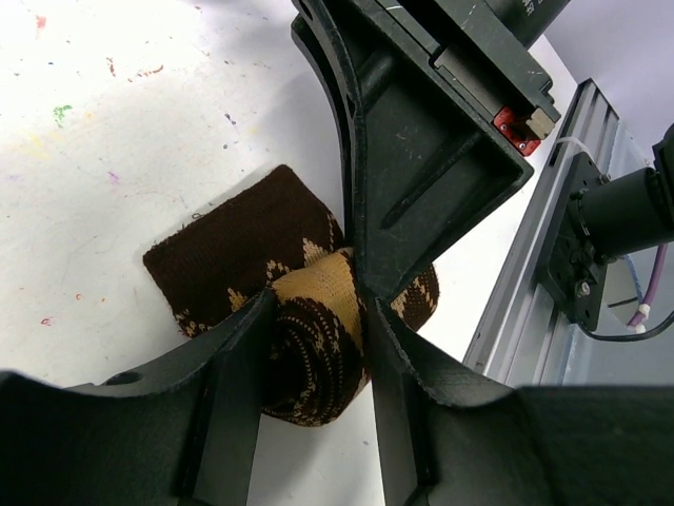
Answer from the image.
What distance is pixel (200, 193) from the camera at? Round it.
Depth: 18 centimetres.
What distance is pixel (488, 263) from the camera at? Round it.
Depth: 28 centimetres.
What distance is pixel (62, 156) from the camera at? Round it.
Depth: 15 centimetres.
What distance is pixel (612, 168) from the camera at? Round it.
Depth: 48 centimetres.
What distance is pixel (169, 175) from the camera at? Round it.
Depth: 17 centimetres.
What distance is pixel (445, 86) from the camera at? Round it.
Depth: 13 centimetres.
